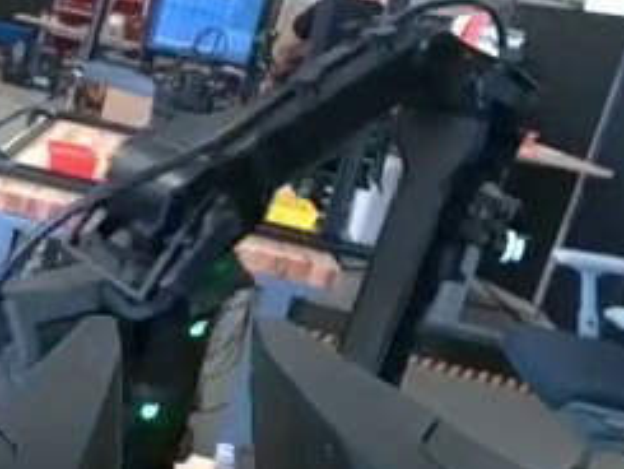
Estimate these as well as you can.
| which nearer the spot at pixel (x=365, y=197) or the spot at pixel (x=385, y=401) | The spot at pixel (x=385, y=401). |
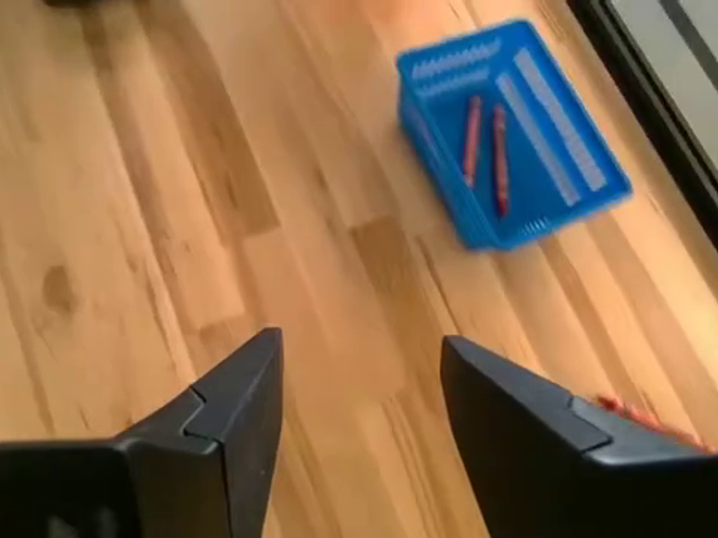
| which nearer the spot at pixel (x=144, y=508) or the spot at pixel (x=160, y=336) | The spot at pixel (x=144, y=508). |
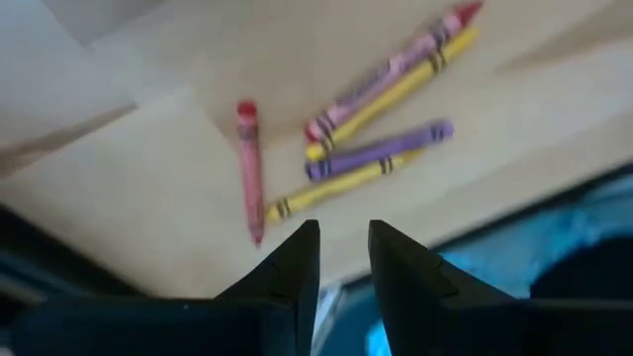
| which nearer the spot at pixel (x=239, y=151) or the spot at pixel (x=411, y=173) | The spot at pixel (x=239, y=151). |
